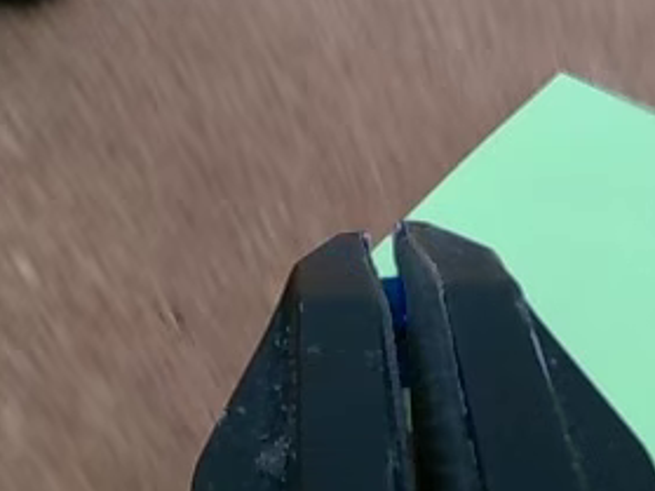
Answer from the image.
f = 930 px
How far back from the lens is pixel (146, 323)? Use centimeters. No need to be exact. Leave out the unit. 12
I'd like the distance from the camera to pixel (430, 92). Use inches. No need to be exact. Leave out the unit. 6
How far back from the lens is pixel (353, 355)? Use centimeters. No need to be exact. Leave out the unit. 7
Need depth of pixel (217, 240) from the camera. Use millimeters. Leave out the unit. 130
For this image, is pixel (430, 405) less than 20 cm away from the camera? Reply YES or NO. YES
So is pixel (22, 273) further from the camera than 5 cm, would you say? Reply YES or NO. YES
